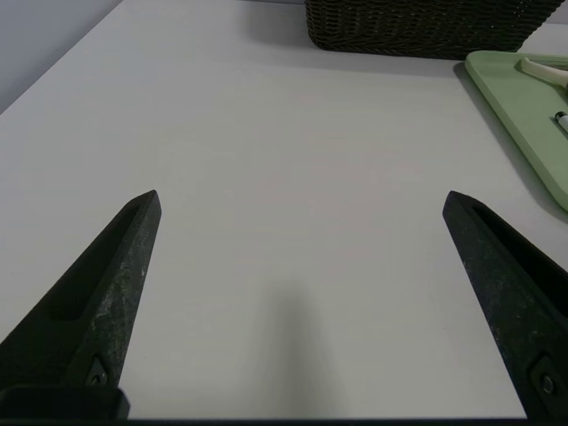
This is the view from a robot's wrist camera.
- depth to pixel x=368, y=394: 0.18 metres
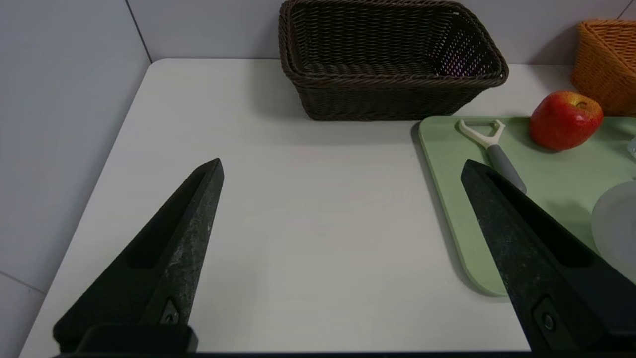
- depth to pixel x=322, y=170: 0.43 metres
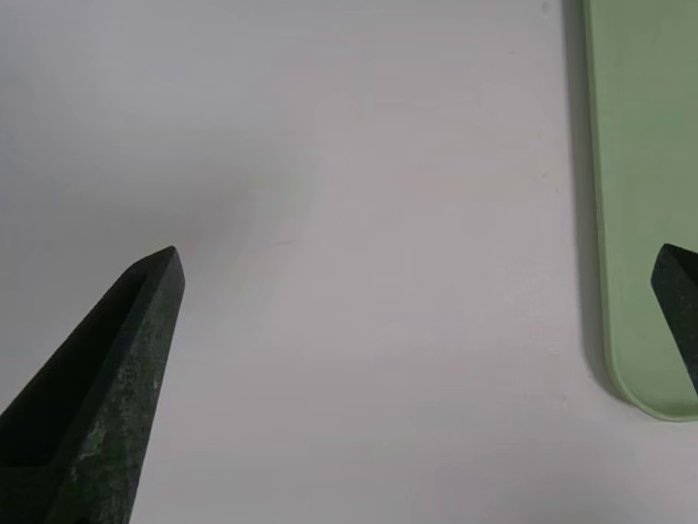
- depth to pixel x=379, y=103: 0.30 metres
